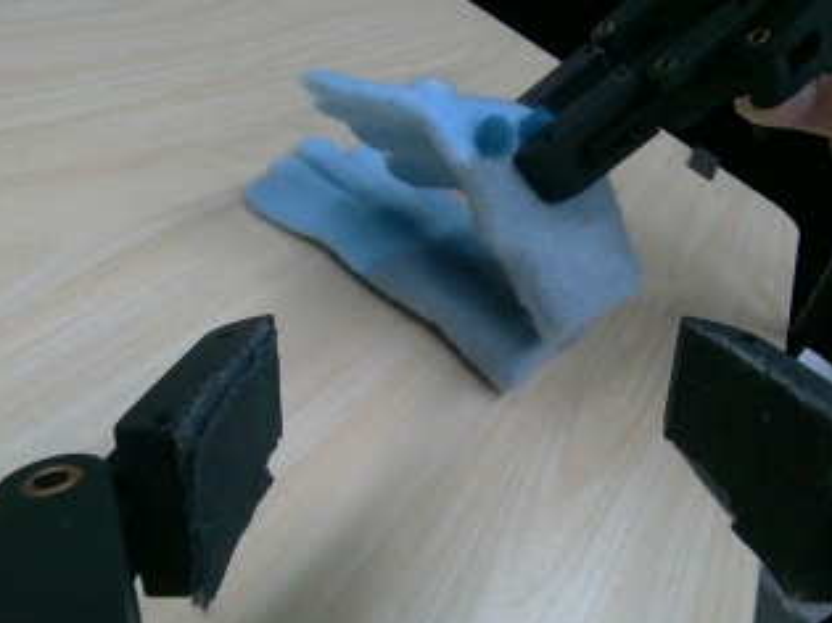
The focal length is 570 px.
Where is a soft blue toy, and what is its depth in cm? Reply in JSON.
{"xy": [508, 267], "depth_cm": 17.0}
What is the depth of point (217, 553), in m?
0.074
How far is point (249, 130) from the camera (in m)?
0.243
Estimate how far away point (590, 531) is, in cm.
17.2
